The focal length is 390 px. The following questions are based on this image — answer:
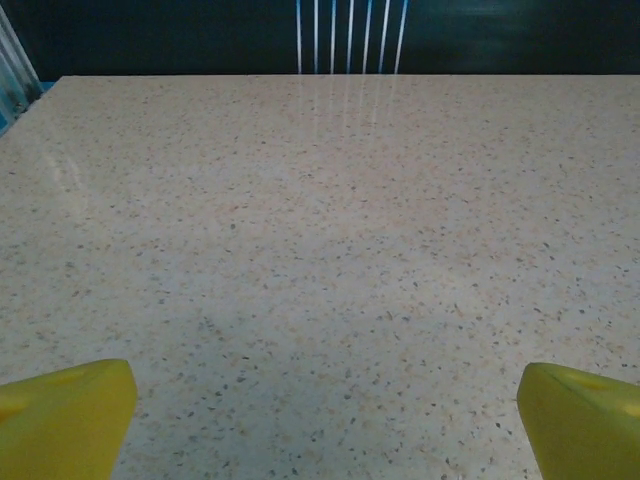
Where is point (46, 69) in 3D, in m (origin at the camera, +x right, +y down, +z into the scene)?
(-0.317, -0.197, 0.446)

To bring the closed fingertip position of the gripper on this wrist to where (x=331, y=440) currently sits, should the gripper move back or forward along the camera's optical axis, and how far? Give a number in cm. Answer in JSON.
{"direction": "forward", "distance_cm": 8.1}

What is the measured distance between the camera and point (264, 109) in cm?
38.3

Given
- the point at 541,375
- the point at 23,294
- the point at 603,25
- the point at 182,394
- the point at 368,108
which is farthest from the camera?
the point at 603,25

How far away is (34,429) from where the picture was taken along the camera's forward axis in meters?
0.07

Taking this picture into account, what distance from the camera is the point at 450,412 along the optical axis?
0.18 meters

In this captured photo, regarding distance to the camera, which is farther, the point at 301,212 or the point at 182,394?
the point at 301,212

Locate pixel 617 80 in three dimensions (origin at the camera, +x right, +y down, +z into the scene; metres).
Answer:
(0.339, -0.181, 0.438)

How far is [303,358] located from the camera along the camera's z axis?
201mm

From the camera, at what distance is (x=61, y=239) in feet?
0.85

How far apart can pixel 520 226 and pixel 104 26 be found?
0.46 m

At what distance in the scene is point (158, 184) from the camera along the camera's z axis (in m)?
0.30

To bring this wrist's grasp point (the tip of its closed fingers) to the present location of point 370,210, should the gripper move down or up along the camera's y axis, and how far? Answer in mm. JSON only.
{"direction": "up", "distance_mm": 55}

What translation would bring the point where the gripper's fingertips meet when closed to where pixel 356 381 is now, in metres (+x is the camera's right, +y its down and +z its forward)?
(0.017, 0.036, 0.100)

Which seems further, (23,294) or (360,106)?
(360,106)

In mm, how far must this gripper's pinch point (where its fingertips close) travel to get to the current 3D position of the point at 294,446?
99

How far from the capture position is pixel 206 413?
18.2 centimetres

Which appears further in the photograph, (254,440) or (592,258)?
(592,258)

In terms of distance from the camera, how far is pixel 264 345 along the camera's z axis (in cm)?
20.7

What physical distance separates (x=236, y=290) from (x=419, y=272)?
4.42 inches

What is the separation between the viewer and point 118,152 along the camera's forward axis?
331 mm

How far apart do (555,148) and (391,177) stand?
0.516 feet

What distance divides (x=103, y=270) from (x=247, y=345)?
10.9cm

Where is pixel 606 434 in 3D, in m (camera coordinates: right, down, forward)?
(0.049, 0.033, 0.066)

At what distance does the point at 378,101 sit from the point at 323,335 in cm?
27.3

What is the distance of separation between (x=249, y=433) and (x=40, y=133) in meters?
0.34

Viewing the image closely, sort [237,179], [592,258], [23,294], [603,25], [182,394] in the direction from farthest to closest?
[603,25] → [237,179] → [592,258] → [23,294] → [182,394]
